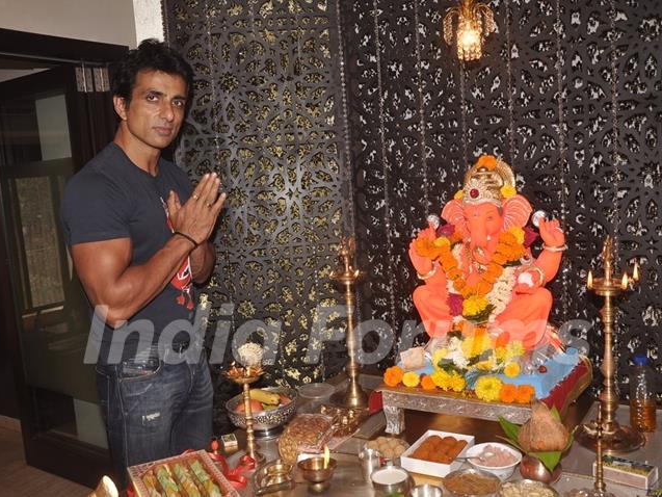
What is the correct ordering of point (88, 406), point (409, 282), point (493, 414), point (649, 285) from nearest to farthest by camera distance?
point (493, 414)
point (649, 285)
point (409, 282)
point (88, 406)

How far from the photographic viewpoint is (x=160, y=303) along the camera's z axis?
2567mm

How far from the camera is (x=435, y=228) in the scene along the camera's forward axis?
2963 millimetres

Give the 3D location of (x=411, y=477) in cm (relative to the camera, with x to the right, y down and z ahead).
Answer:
(28, 79, 212)

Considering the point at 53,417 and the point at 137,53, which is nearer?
the point at 137,53

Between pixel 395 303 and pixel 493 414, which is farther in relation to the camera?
pixel 395 303

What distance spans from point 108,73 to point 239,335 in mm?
1682

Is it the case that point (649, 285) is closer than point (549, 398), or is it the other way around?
point (549, 398)

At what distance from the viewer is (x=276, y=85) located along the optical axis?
137 inches

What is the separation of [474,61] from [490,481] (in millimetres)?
2079

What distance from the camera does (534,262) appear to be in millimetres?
2744

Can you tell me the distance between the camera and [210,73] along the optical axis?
11.6 feet

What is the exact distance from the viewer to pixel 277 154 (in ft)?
11.5

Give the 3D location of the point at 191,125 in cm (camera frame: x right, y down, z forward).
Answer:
(-81, -72, 357)

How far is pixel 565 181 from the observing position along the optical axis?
3001mm

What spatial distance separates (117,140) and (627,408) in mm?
2586

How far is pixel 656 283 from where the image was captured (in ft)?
9.38

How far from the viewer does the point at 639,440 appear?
2416 mm

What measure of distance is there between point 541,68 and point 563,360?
1440 mm

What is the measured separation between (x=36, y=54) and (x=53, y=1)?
0.32m

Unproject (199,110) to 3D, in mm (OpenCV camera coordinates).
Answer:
(-763, -797, 3557)

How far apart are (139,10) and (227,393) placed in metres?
2.33

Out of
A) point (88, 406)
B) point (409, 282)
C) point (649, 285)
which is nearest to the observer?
point (649, 285)
